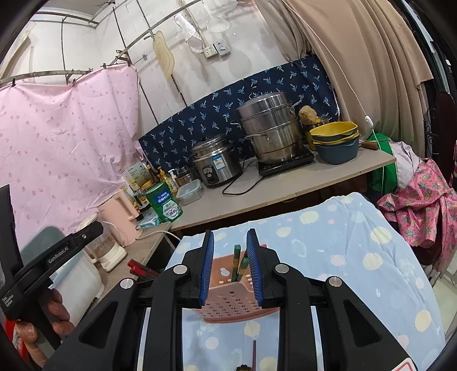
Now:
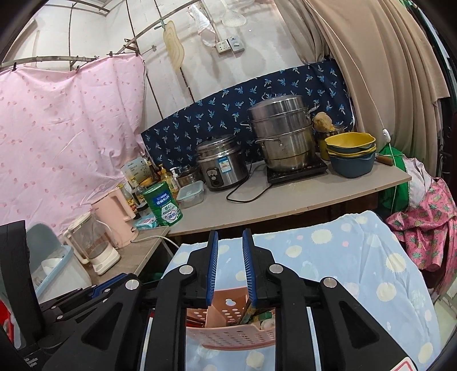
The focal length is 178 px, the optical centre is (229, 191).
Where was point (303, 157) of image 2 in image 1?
[290, 148]
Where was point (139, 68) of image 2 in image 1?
[132, 77]
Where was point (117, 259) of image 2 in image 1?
[124, 255]
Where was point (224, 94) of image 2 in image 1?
[214, 97]
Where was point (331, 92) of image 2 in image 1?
[314, 86]
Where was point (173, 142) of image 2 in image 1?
[170, 145]
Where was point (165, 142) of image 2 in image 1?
[162, 146]
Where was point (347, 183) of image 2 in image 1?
[333, 169]
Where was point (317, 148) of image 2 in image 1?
[304, 140]
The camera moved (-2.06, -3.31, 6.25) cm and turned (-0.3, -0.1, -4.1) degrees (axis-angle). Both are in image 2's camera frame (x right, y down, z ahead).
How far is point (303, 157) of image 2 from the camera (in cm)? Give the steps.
Same point in image 1: (290, 148)
Lens distortion: too large to triangulate
Estimated depth ≈ 71.8 cm
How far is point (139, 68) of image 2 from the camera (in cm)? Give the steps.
Same point in image 1: (132, 77)
Lens distortion: too large to triangulate
Estimated depth ≈ 96.8 cm
